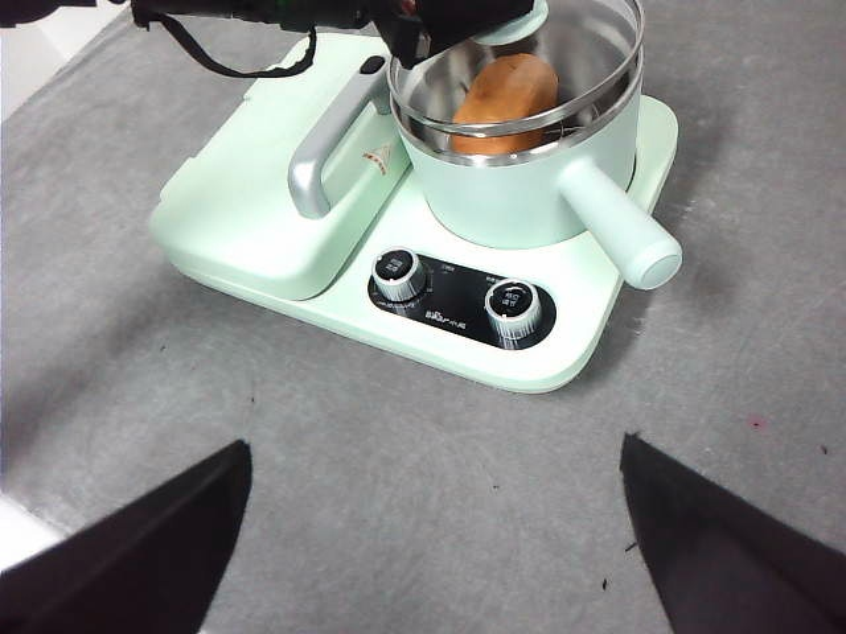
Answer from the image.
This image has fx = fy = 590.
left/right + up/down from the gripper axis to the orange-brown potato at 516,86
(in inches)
2.0 in to the right / 2.8 in up
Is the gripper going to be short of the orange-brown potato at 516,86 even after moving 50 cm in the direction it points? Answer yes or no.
No
